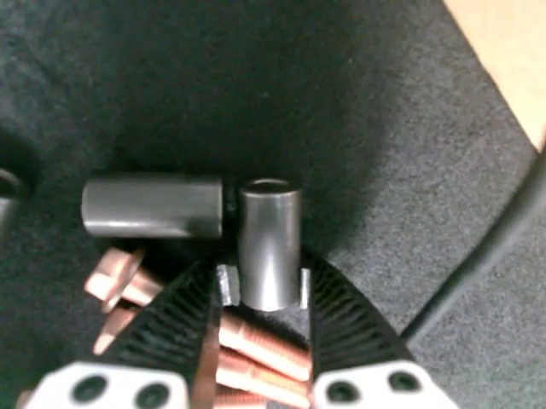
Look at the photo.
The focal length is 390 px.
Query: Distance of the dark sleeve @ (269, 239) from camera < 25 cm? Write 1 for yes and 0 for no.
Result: 1
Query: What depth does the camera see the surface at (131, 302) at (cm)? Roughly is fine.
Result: 13
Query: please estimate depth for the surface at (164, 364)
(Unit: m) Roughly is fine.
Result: 0.08
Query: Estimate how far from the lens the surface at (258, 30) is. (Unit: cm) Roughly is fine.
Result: 11
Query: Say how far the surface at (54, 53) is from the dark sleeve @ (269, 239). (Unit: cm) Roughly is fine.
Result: 8
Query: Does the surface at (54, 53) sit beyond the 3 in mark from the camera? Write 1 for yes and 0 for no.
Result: 1
